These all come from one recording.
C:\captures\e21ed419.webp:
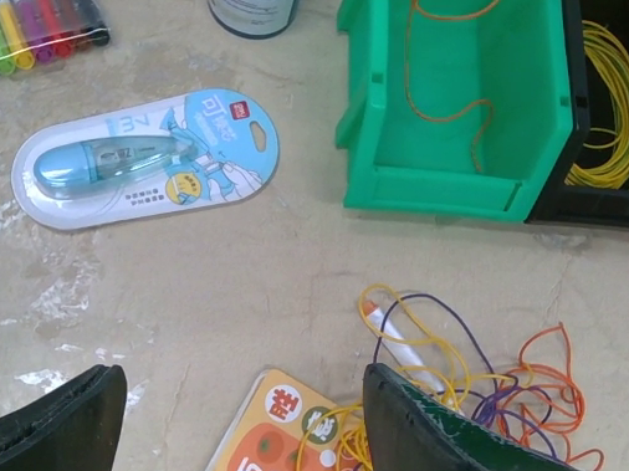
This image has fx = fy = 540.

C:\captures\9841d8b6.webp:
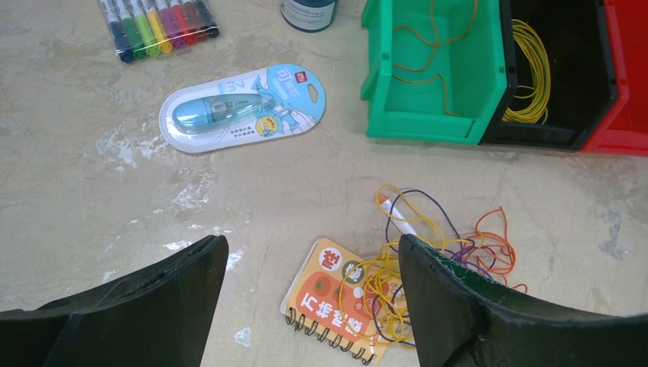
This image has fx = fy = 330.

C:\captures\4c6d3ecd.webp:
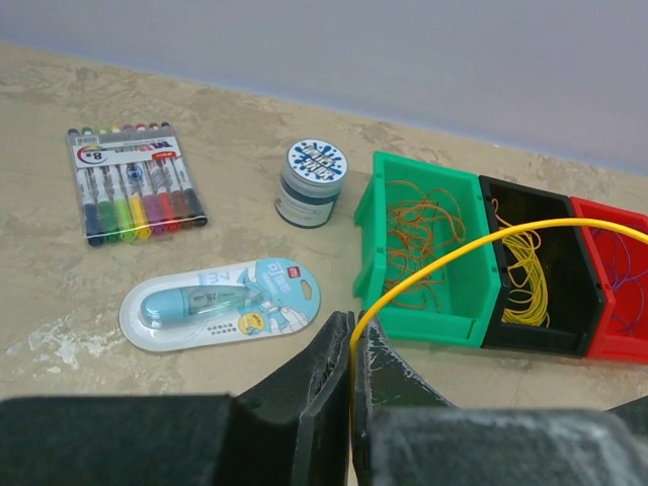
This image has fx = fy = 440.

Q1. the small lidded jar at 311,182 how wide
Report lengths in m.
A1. 0.062

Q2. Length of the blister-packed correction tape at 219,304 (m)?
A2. 0.169

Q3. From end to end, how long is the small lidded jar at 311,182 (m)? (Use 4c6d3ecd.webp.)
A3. 0.091

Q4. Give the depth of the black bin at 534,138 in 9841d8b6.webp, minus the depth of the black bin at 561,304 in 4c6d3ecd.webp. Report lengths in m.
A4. -0.138

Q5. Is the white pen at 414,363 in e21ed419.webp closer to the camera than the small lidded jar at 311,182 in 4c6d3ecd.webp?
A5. Yes.

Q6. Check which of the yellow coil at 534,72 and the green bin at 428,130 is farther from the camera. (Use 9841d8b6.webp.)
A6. yellow coil

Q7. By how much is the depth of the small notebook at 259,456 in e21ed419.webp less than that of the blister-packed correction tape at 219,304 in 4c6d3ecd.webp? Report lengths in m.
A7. 0.062

